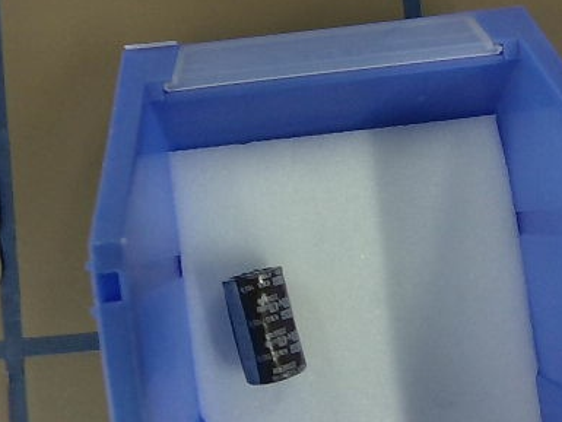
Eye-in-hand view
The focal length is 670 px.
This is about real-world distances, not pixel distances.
spatial distance the spot at pixel 526,378 to the spot at pixel 480,37 ... 188mm
depth at the spot at pixel 526,378 ... 371mm
depth reading for the spot at pixel 480,37 ... 330mm
